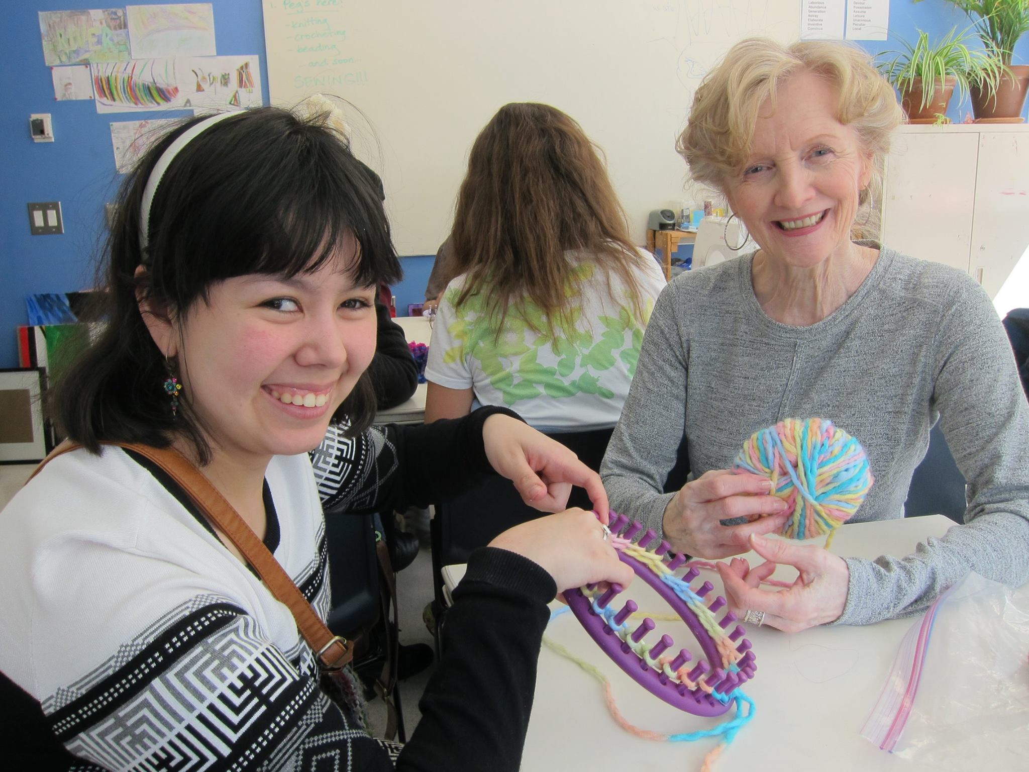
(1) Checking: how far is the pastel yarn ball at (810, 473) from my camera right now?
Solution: About 94.0cm
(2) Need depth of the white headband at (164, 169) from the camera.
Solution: About 80.5cm
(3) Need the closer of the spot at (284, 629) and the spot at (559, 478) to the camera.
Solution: The spot at (284, 629)
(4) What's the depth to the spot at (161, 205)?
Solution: About 80.0cm
